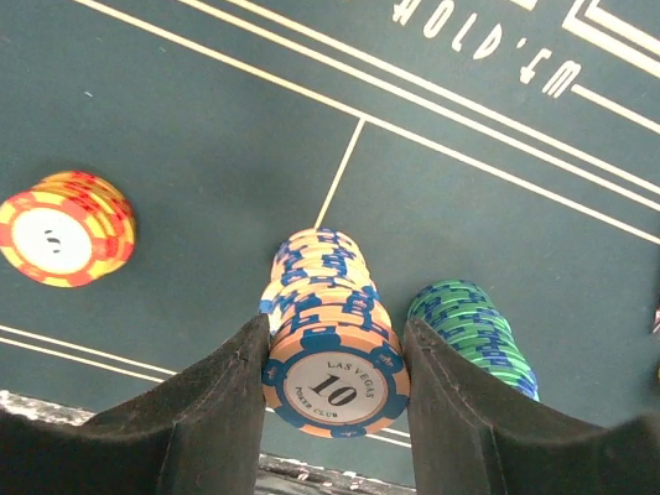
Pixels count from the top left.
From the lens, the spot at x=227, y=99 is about 18.0 cm away.
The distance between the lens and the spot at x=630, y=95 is 18.1 cm.
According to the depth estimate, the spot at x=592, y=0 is 16.6 cm from the camera.
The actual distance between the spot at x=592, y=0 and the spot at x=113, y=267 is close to 20.3 cm.
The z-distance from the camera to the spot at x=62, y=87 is 17.7 cm.
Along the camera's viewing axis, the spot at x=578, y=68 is 17.7 cm out.
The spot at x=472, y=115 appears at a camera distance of 18.4 cm.
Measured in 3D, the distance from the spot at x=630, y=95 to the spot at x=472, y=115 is 6.1 cm.
